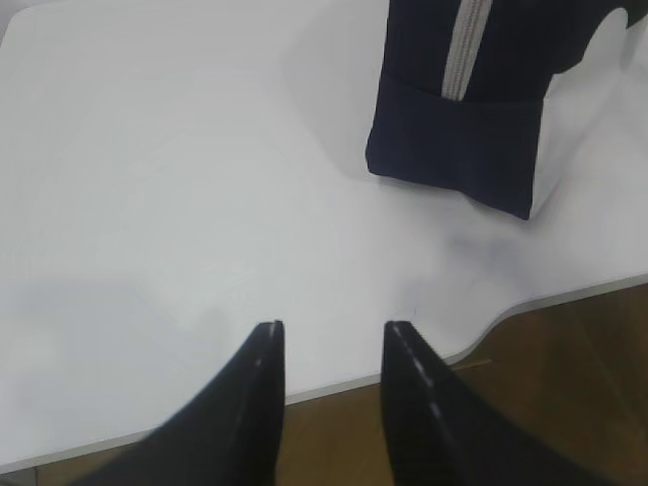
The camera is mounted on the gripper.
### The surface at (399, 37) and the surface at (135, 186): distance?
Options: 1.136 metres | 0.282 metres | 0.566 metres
0.282 metres

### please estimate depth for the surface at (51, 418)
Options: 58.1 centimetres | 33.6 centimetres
33.6 centimetres

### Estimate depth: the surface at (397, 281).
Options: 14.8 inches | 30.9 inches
14.8 inches

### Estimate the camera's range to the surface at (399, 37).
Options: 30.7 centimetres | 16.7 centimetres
30.7 centimetres

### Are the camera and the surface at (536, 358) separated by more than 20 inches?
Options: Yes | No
Yes

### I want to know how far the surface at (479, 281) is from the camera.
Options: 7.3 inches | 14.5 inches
14.5 inches

